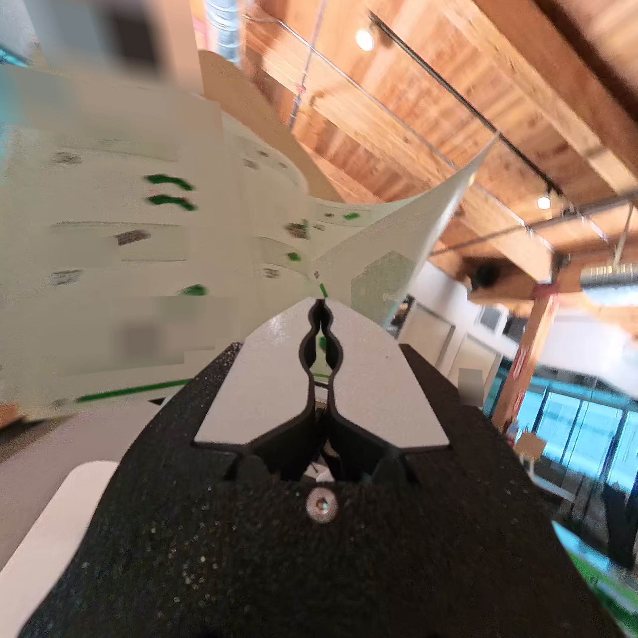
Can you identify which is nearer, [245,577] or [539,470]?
[245,577]

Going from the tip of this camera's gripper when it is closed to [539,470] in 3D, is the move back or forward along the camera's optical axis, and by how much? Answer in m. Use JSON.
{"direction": "forward", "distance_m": 4.124}

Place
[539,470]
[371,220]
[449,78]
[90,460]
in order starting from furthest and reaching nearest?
[539,470] → [449,78] → [90,460] → [371,220]

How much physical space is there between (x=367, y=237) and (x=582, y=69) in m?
2.871

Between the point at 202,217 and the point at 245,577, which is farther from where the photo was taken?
the point at 202,217

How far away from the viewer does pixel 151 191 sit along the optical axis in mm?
144

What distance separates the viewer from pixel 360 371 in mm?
84

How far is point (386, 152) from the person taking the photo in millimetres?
2791

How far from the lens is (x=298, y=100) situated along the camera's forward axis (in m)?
2.415

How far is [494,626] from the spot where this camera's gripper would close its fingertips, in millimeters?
121

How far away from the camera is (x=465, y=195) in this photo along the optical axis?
3.080m

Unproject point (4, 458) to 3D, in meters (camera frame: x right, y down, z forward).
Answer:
(-0.268, 0.119, 0.228)

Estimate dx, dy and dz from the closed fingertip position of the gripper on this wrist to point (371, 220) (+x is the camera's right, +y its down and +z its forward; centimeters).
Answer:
(4.7, -8.1, 10.1)

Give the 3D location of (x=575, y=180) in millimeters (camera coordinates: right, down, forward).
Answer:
(2464, -1332, 2576)

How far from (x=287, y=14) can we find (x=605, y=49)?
2.401m

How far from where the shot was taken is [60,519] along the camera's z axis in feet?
0.647

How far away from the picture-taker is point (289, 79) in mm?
2480

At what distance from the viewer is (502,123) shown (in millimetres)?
2401

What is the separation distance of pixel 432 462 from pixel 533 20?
2.796 m

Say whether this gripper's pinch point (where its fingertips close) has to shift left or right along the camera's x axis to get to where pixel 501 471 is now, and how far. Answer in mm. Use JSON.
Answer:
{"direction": "right", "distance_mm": 39}

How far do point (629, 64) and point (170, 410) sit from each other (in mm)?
3133

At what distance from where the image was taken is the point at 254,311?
0.147 m

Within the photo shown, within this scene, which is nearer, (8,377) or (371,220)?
(8,377)

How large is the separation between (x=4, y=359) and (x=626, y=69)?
318.9 centimetres

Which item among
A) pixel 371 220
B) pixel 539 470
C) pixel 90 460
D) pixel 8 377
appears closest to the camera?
pixel 8 377

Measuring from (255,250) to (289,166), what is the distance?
0.328 feet

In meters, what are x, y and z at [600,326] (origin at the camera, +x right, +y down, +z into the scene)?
(4.204, 0.107, 3.996)
